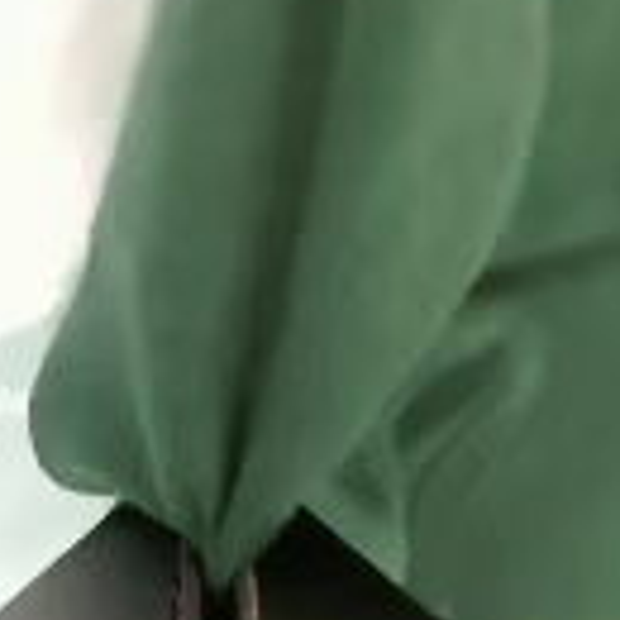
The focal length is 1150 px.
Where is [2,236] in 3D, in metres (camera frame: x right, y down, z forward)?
(-0.073, -0.018, 0.267)

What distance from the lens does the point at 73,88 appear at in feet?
0.875

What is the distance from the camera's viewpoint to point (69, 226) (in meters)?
0.276

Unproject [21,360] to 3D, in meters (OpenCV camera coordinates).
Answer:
(-0.071, 0.012, 0.279)

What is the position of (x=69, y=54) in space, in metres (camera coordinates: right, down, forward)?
(-0.056, -0.059, 0.264)

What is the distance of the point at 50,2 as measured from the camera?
10.15 inches

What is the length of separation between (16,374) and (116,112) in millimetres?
69

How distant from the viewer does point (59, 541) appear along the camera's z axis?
11.74 inches

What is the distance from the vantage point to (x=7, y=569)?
0.961 ft

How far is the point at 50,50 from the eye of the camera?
0.856 ft

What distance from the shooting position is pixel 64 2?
0.851ft

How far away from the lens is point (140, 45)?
27.3cm

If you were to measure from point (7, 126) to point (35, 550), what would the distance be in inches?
4.39

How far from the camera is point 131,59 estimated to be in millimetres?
273
